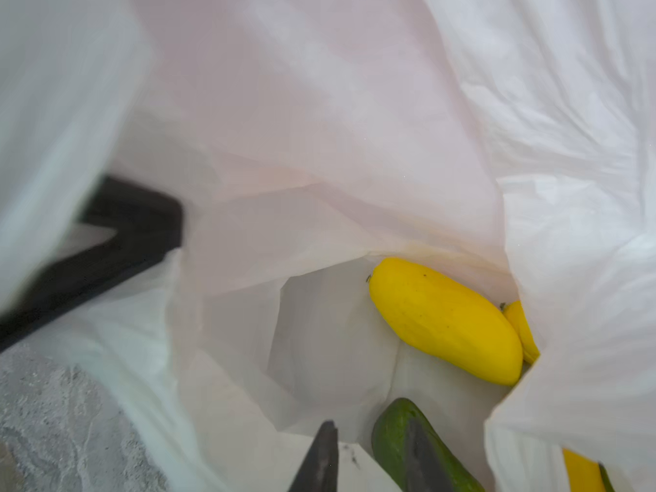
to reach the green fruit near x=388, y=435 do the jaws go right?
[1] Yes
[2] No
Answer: 1
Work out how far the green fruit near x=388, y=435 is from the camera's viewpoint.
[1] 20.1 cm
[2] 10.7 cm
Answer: 1
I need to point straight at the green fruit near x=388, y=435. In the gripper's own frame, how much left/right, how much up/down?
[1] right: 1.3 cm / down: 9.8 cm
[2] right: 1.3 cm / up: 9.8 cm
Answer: 1
